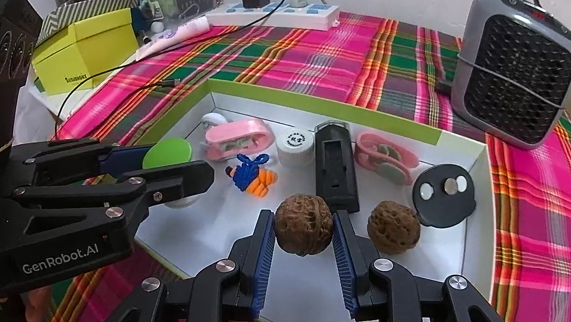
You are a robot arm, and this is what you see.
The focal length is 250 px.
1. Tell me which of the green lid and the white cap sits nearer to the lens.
green lid
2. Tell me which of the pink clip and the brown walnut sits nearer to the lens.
brown walnut
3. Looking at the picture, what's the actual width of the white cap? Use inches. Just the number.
1.0
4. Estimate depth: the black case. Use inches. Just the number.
6.1
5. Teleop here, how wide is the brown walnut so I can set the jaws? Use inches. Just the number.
1.0
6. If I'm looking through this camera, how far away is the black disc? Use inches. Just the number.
5.4
